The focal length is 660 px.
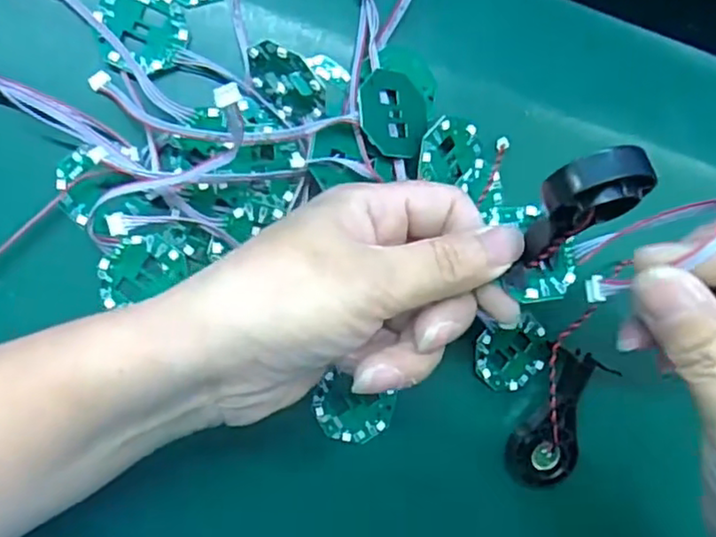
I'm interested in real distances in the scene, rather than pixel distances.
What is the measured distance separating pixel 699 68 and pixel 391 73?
0.148 meters

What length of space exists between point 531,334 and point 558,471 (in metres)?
0.060

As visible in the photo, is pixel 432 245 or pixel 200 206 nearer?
pixel 432 245

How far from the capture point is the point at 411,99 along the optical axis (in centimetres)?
26.9

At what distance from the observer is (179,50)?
10.09 inches

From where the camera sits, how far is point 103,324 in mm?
194

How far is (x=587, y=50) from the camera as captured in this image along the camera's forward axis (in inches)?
11.54

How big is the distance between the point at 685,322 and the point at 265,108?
169 mm

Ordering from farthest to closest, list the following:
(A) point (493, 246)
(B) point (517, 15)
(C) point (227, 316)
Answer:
1. (B) point (517, 15)
2. (A) point (493, 246)
3. (C) point (227, 316)

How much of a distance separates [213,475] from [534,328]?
0.499 feet

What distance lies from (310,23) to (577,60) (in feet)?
0.393

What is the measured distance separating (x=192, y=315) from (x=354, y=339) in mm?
48

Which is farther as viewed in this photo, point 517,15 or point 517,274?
point 517,15

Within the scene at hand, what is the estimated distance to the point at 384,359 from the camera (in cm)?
21.0

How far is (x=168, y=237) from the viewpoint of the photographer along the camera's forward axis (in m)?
0.258

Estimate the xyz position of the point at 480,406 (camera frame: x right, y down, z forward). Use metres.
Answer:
(0.054, 0.060, 0.288)

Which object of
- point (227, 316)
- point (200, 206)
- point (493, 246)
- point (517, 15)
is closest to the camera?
point (227, 316)

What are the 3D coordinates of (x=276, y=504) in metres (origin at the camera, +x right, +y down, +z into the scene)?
(-0.035, 0.100, 0.279)

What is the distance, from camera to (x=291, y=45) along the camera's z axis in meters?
0.267

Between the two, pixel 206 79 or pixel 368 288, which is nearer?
pixel 368 288

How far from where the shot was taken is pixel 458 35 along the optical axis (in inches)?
10.93

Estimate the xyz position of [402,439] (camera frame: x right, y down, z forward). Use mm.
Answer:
(19, 73, 283)

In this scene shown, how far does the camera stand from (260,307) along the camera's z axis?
188 millimetres
